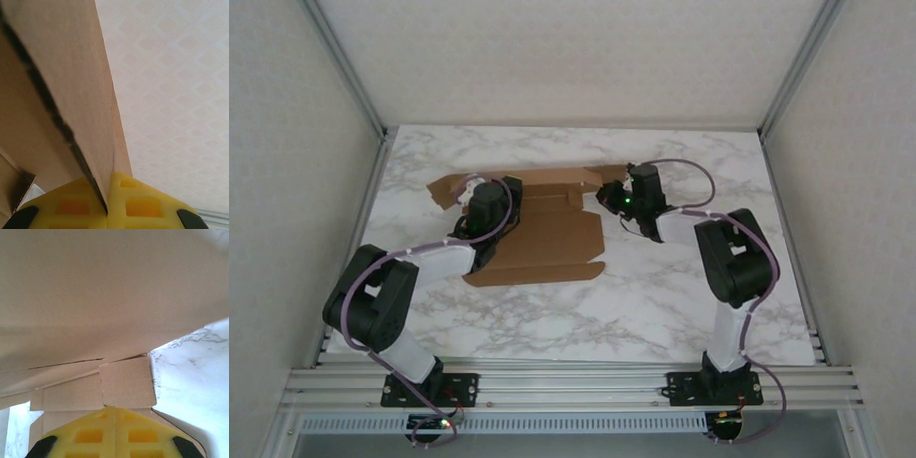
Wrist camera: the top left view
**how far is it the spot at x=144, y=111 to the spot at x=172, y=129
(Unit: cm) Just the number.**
8.4

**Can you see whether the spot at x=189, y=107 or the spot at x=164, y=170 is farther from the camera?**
spot at x=164, y=170

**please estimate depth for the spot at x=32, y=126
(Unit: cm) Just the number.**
19.3

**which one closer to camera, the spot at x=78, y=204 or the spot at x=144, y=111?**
spot at x=78, y=204

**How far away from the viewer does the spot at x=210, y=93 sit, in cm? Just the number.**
43.4

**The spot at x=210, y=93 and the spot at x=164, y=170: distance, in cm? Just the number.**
30.7

